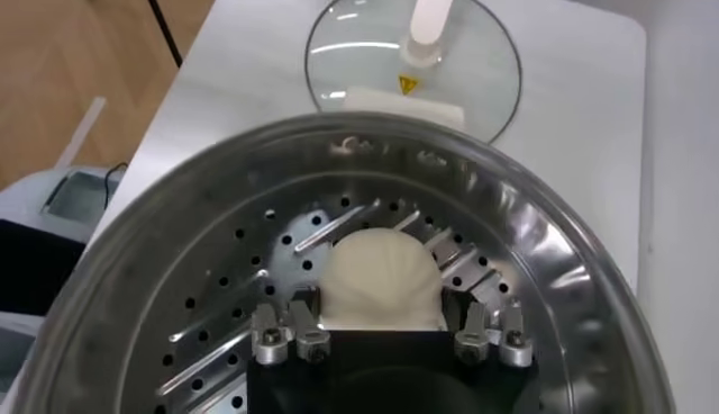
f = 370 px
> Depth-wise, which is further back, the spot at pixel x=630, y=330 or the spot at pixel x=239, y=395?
The spot at pixel x=239, y=395
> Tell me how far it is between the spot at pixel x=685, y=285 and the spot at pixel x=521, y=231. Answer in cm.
28.2 cm
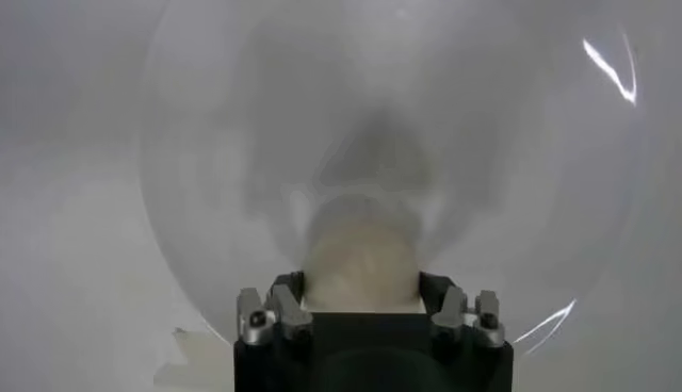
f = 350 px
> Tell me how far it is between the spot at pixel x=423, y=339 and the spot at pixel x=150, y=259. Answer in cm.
18.2 cm
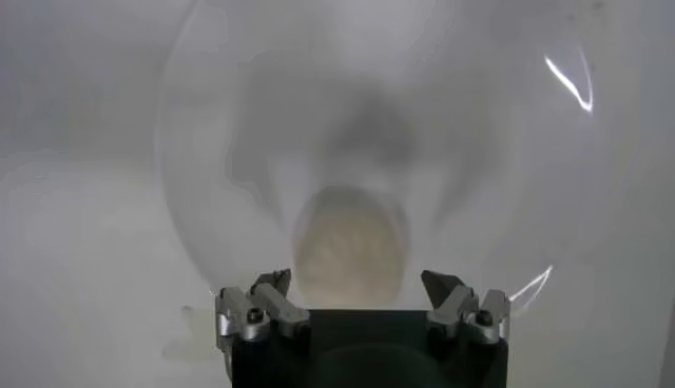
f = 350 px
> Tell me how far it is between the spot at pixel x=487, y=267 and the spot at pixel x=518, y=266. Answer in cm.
2.7 cm
